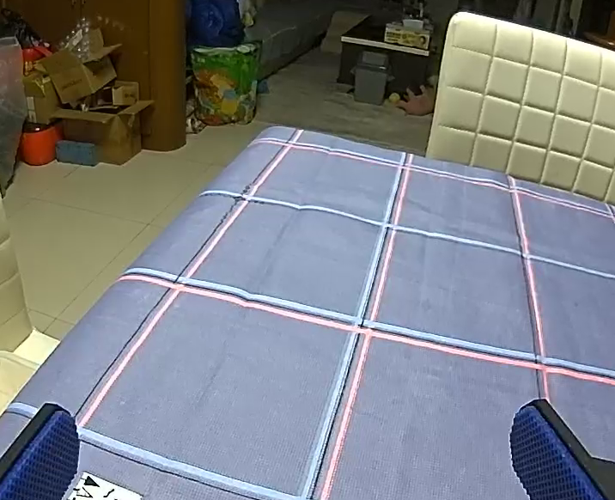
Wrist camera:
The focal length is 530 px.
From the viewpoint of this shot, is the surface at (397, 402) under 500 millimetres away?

yes

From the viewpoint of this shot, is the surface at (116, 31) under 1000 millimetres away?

no

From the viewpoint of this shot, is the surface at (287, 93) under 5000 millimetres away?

yes

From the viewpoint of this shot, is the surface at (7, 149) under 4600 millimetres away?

yes

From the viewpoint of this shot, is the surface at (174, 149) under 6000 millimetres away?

yes

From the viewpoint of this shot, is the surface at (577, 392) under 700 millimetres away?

yes

